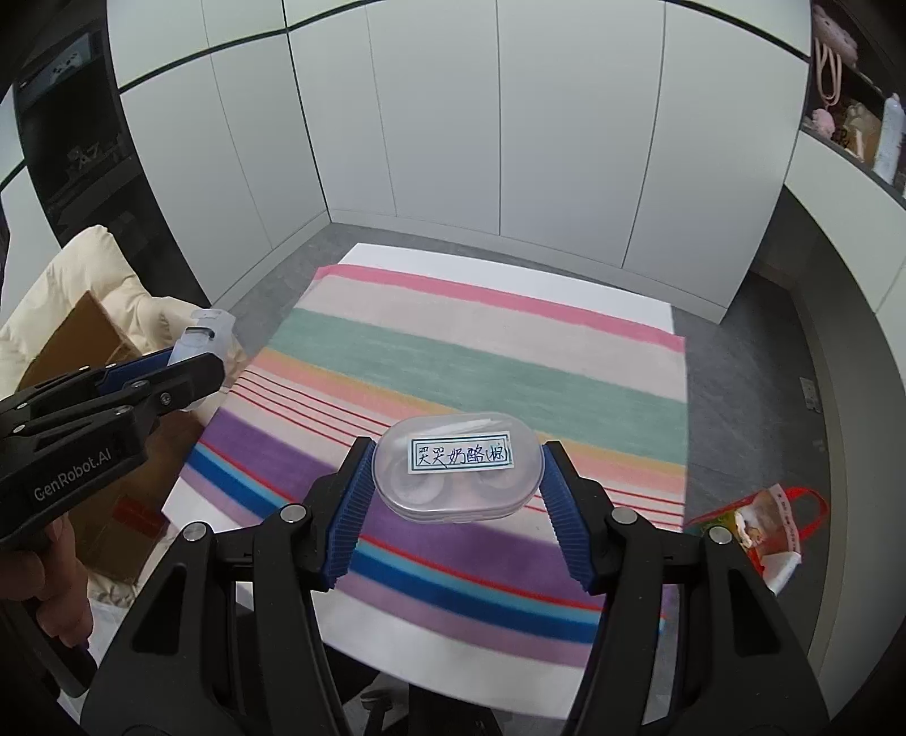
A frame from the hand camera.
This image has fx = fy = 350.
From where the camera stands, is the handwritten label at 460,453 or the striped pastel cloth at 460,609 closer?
the handwritten label
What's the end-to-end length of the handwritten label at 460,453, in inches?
1.3in
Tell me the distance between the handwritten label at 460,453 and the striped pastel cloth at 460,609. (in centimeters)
22.7cm
